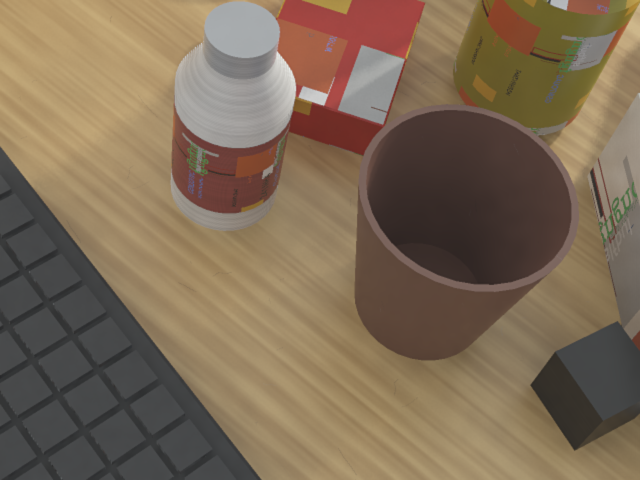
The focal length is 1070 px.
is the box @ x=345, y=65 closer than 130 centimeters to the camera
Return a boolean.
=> True
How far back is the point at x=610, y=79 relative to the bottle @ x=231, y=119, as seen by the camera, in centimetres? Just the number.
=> 15.4
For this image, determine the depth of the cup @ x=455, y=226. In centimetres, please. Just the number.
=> 49.9
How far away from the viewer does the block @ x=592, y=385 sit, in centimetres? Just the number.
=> 45.0
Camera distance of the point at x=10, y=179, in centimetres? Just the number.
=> 48.7
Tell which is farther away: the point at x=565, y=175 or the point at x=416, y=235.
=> point at x=416, y=235
